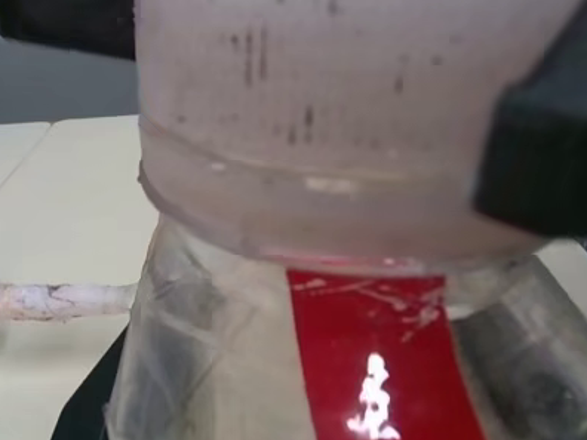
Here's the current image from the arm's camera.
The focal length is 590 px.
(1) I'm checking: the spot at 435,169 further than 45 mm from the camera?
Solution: yes
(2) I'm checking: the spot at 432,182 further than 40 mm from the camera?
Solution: yes
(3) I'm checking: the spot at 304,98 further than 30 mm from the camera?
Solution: yes
